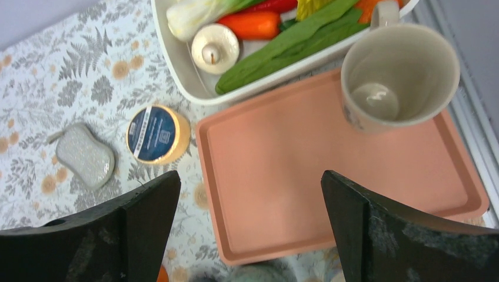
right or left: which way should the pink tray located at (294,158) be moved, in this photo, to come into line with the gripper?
left
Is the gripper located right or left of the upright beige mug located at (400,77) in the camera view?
left
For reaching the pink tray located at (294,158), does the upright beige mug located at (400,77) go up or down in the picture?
down
